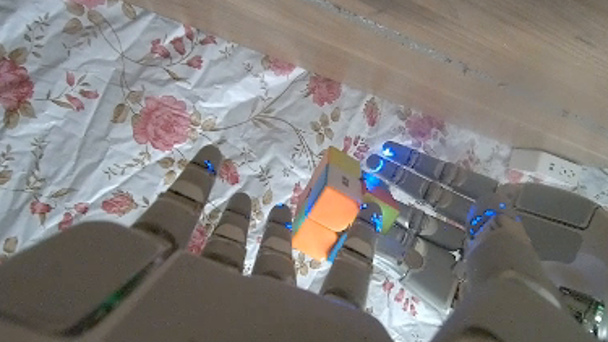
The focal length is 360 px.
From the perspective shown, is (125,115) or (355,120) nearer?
(125,115)

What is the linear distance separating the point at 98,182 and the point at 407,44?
0.456 m

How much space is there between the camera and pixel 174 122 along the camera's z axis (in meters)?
0.561

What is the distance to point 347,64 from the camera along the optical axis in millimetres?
513

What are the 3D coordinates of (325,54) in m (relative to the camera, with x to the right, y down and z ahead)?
(0.029, -0.144, 0.496)

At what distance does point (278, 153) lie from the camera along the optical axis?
610mm

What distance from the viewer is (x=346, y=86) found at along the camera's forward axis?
0.638 m

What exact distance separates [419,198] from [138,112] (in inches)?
17.20

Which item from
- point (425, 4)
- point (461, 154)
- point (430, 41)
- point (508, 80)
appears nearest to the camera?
point (425, 4)

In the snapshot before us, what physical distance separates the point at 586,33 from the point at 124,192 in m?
0.566

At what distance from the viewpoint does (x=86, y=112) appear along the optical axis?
1.721ft

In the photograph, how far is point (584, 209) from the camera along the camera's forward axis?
22.3cm

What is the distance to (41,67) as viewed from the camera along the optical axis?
0.505m

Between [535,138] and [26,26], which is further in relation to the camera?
[535,138]

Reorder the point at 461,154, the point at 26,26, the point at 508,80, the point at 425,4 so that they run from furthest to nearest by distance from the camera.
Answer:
the point at 461,154 → the point at 26,26 → the point at 508,80 → the point at 425,4

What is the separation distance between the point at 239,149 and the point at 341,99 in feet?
0.637

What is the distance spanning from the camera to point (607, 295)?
0.197m

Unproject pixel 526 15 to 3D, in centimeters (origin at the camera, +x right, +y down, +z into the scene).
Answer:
(16.4, -10.6, 26.9)

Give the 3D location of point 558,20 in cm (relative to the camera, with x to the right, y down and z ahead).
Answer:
(18.5, -10.0, 26.4)

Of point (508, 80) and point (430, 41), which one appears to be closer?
point (430, 41)

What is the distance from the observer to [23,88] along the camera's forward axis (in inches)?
19.74

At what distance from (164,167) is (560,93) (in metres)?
0.529

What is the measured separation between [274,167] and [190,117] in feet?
0.492
